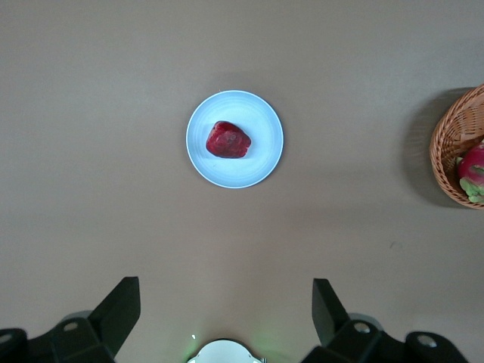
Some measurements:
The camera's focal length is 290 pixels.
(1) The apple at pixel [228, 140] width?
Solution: around 8.0 centimeters
